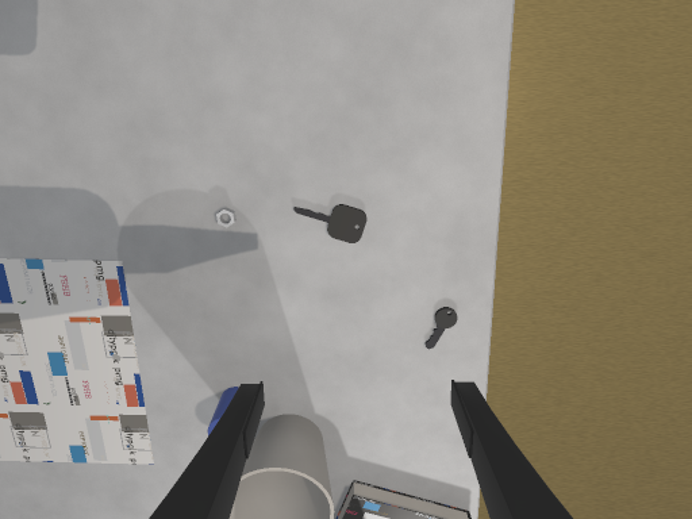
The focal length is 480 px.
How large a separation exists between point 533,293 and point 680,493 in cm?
74.8

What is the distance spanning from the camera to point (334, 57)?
0.328m

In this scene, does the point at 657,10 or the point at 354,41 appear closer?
the point at 354,41

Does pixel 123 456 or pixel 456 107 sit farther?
pixel 123 456

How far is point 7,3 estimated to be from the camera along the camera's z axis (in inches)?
12.55

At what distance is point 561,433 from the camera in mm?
1197

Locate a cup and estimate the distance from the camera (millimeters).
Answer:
(285, 489), 432 millimeters

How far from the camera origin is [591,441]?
1205 mm

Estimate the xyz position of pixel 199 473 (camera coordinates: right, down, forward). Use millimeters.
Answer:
(-34, 50, 112)

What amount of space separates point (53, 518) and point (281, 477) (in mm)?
251

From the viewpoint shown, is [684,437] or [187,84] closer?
[187,84]

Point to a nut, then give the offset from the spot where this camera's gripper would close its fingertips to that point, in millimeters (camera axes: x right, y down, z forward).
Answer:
(222,220), offset (-99, -73, 210)

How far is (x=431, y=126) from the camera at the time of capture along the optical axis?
34.4 cm

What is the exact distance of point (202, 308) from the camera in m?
0.398

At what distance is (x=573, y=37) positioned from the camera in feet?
2.876

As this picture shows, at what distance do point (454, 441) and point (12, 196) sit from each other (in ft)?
1.400

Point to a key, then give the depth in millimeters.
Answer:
(339, 222), 366 millimeters

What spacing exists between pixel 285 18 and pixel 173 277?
215mm

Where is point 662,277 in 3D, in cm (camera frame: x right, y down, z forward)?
(69.6, 4.0, 104.4)

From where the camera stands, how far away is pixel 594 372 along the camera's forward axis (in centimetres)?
113.2
